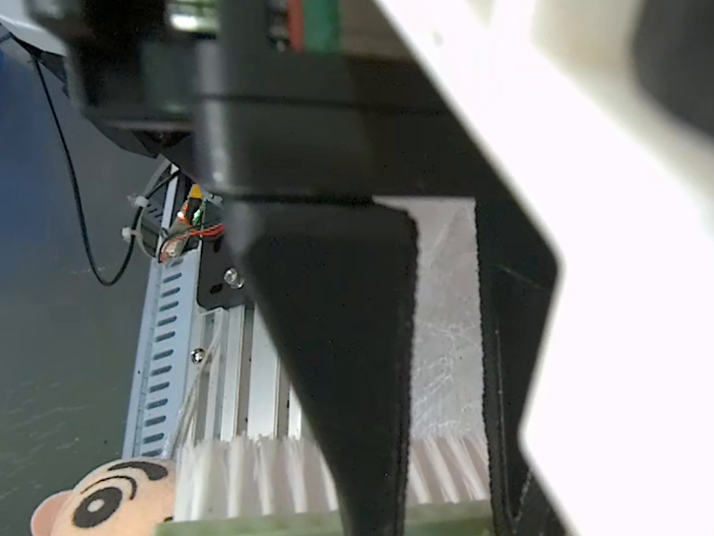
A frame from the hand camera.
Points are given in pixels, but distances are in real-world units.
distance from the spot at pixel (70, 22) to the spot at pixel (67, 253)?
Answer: 55.0 cm
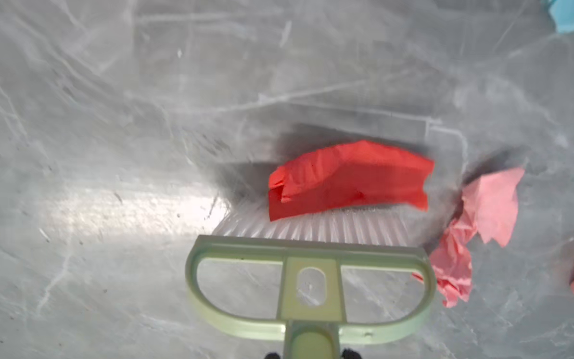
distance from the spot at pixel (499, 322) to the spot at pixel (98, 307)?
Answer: 28.3 cm
